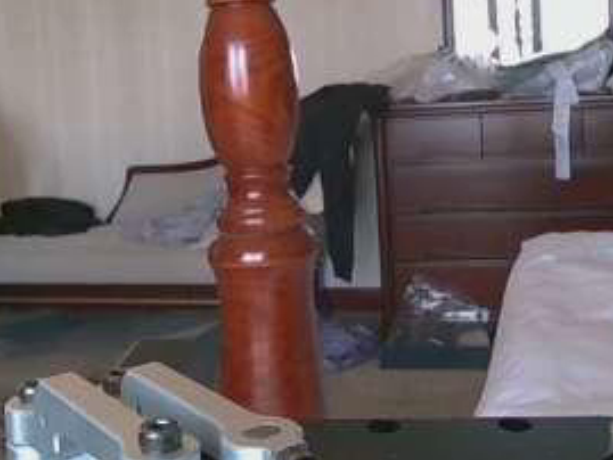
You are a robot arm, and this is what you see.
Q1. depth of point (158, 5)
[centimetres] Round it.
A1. 397

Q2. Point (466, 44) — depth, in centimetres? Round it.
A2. 359

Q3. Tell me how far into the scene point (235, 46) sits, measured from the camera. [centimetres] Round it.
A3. 70

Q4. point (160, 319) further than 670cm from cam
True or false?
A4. False

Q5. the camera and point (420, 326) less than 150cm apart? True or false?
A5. False

